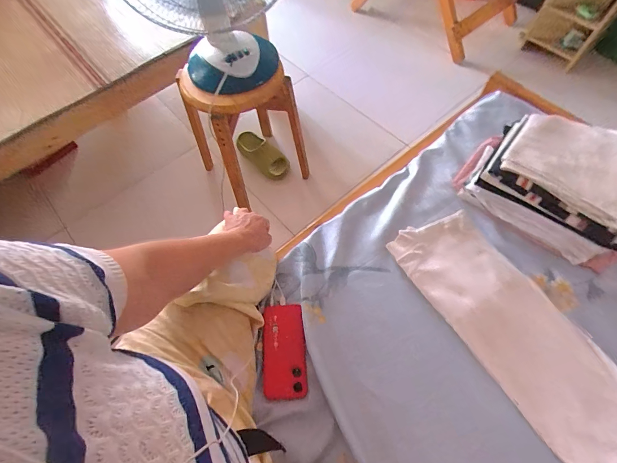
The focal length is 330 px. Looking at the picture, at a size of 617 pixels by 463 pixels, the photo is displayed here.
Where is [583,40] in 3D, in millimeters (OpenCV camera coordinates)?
(1194, -831, 1432)

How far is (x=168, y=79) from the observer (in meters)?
1.142

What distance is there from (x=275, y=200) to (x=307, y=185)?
195mm

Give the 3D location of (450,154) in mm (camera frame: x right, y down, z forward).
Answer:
(357, -194, 831)

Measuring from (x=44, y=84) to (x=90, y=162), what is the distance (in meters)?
0.307

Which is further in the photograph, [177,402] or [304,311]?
[304,311]

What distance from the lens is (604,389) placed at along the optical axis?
1.856 ft

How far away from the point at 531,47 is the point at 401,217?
1514mm

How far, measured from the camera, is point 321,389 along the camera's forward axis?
23.53 inches

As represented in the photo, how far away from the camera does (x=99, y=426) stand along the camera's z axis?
22.1 cm

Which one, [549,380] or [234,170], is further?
[234,170]

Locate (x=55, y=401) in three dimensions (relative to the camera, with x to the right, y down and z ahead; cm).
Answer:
(-15.8, 10.6, 20.6)

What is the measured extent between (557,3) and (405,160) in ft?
4.452

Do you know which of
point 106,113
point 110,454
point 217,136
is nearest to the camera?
point 110,454

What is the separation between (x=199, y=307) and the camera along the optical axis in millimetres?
536

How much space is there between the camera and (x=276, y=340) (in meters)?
0.631

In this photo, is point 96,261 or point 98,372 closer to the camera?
point 98,372

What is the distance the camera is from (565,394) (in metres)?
0.572

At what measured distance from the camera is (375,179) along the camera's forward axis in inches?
33.29

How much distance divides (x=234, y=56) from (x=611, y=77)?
1.720 m

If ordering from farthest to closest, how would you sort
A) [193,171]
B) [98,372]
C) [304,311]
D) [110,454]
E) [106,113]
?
1. [193,171]
2. [106,113]
3. [304,311]
4. [98,372]
5. [110,454]

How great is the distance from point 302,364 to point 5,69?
1.334 meters

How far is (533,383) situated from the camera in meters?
0.588
